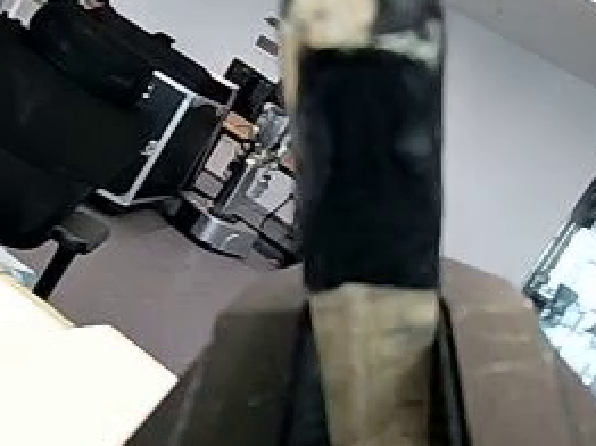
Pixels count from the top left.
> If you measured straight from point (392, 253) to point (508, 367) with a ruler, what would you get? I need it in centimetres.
That's roughly 1.6 centimetres.
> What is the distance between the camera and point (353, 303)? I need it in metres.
Looks like 0.067 metres.
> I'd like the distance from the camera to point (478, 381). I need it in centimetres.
I'd estimate 6.2 centimetres.
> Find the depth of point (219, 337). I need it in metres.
0.075 metres from the camera.
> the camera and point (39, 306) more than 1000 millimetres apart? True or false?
False.
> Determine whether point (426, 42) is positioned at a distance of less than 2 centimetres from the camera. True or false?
False.
